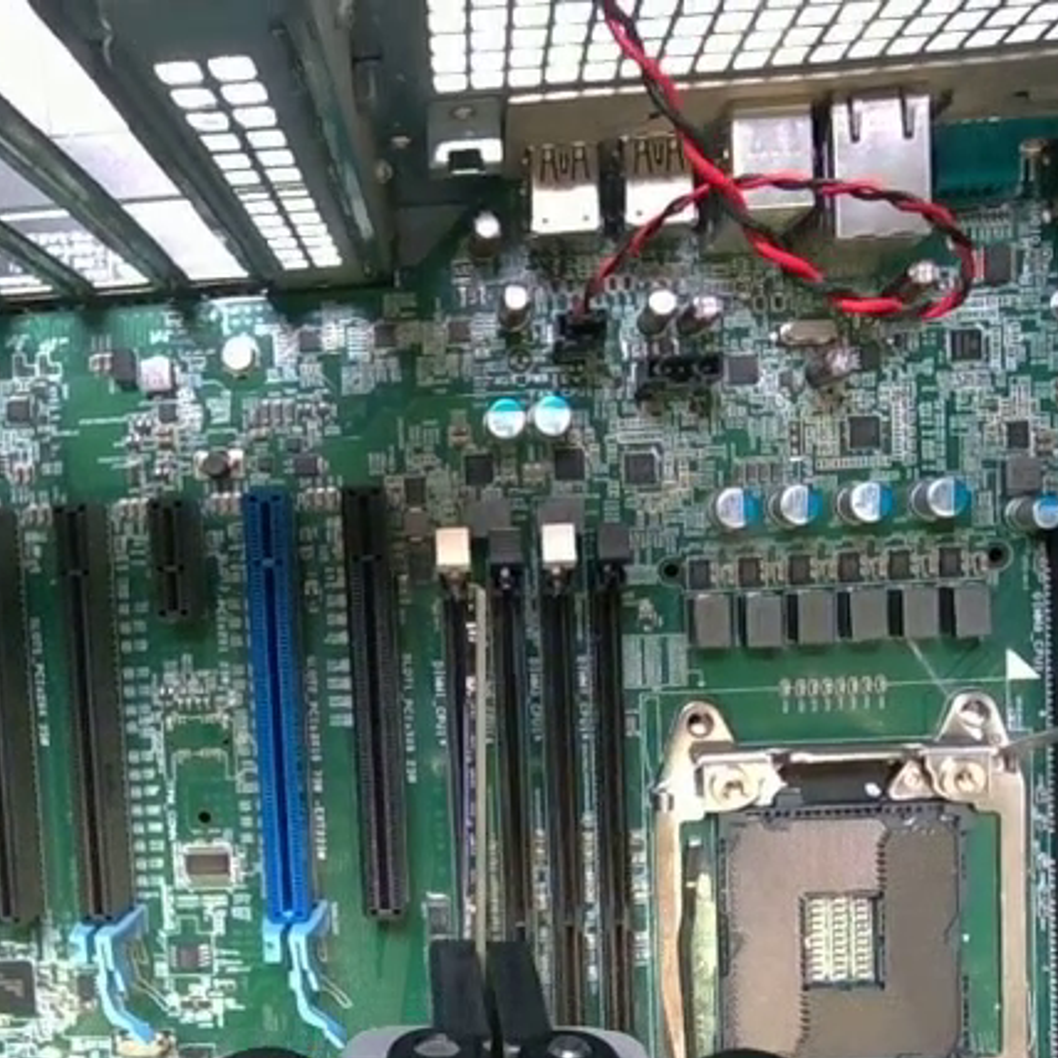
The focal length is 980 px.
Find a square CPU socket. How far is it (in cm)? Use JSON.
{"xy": [838, 898], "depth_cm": 20.5}
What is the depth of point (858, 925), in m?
0.204
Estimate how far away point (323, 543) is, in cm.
21.0
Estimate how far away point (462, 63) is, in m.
0.156
